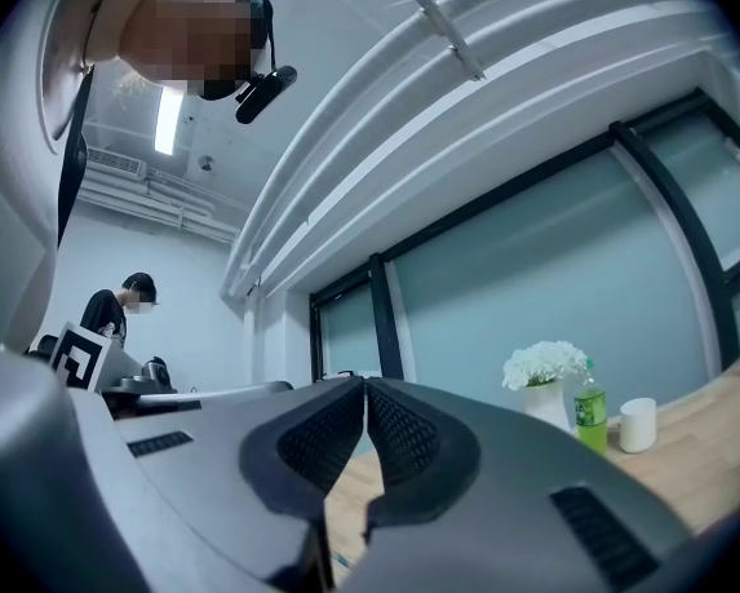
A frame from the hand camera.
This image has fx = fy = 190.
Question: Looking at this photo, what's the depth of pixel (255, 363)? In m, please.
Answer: 1.843 m or so.

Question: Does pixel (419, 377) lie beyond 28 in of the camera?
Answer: Yes

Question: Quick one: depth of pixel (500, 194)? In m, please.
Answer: 0.839 m or so.

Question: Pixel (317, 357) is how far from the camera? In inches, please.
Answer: Close to 65.9 in.

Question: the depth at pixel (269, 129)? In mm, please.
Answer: The camera is 1493 mm from pixel (269, 129).

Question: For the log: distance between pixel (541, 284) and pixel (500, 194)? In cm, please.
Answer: Approximately 51.2 cm.

